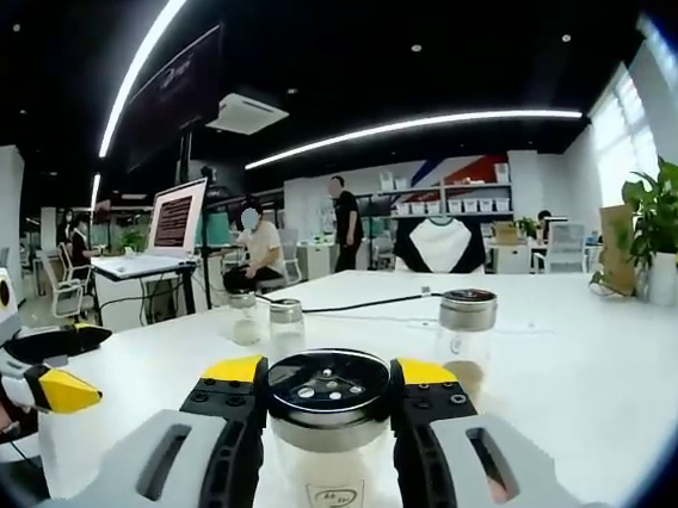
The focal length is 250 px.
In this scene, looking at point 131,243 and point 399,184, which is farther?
point 399,184

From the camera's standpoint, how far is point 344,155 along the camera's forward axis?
5.232m

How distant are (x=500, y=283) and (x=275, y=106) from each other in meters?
3.154

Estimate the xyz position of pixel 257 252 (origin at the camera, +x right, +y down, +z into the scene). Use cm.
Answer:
(-74.1, -1.4, 220.6)

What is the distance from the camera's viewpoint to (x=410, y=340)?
0.388 m

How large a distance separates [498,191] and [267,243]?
413.3 centimetres

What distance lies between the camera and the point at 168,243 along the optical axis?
2.194 feet

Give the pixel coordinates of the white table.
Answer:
(593, 378)

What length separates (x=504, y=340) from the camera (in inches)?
12.97

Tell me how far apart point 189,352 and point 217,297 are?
1910 mm

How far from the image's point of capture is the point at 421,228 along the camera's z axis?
1232mm

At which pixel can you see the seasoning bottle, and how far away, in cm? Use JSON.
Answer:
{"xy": [330, 439], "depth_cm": 7.1}

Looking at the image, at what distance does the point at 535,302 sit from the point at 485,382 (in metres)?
0.400

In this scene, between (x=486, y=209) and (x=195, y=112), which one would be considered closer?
(x=195, y=112)

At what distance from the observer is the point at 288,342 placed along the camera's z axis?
31.2 cm

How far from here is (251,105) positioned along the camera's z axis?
8.121 feet

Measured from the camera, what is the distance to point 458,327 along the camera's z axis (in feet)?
0.602

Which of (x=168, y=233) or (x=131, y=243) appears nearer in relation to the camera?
(x=168, y=233)

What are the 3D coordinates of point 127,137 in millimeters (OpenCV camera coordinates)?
(-866, -473, 672)
